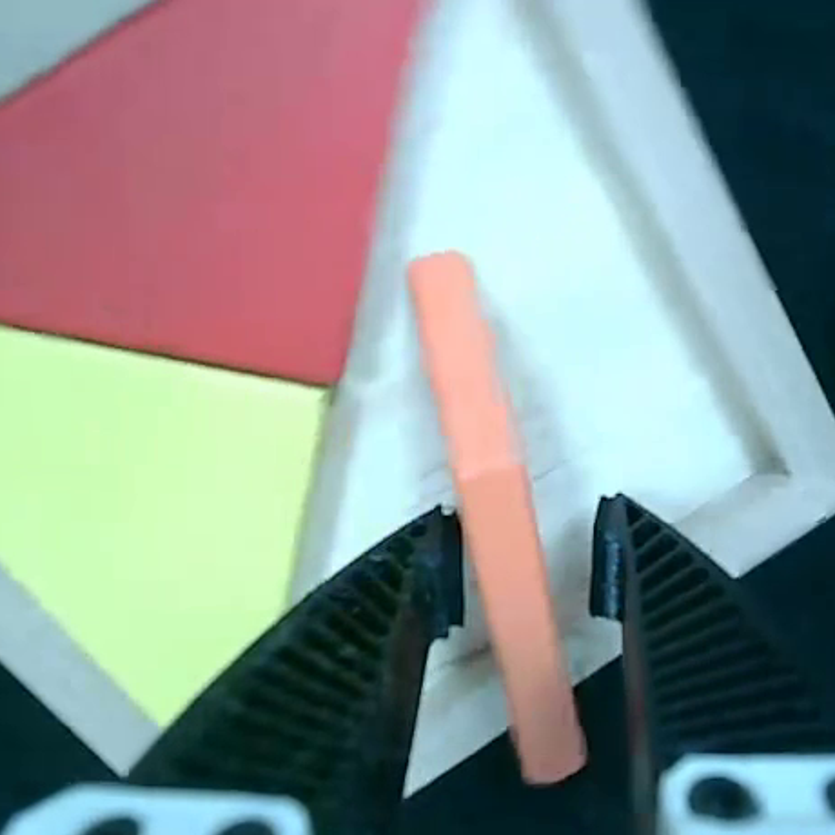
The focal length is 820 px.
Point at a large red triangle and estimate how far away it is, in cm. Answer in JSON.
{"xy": [193, 147], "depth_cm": 10.8}
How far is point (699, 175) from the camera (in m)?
0.123
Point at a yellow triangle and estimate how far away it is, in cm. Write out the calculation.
Position in the image: (120, 510)
Edge pixels: (84, 649), (140, 357)
Size in pixels = sqrt((140 - 84)^2 + (649 - 357)^2) = 297 px
True size: about 4.5 cm
Distance = focal length * true size / size in pixels = 820 * 4.5 / 297 = 12.4 cm
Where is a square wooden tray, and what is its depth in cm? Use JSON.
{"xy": [708, 273], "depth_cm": 12.8}
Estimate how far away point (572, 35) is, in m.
0.115
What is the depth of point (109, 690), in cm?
12.5
